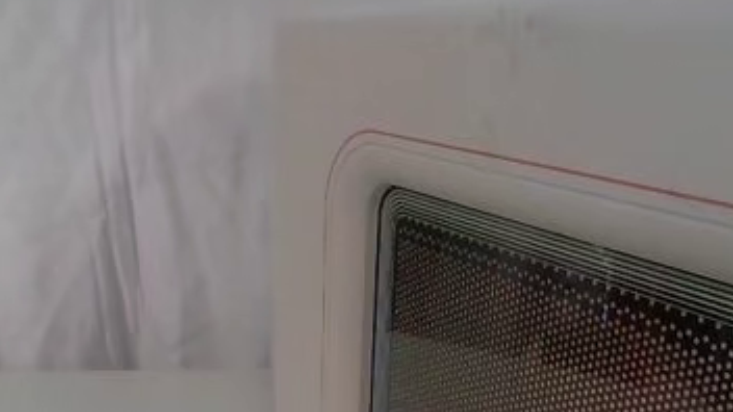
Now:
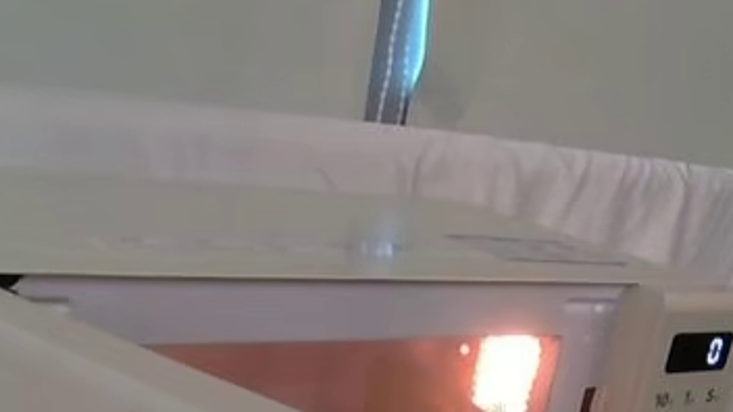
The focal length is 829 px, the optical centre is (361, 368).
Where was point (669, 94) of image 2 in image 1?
out of view
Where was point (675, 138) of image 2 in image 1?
out of view
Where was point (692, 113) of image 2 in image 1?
out of view
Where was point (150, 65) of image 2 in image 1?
out of view
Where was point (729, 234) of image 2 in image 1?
out of view
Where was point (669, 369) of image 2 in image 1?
out of view
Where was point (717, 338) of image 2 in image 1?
out of view
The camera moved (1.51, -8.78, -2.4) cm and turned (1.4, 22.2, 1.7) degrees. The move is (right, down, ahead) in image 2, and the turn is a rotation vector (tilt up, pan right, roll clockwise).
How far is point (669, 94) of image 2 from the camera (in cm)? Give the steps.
Same point in image 1: out of view, so can't triangulate
Depth ≈ 114.3 cm
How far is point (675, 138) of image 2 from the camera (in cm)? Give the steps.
Same point in image 1: out of view, so can't triangulate
Depth ≈ 117.4 cm
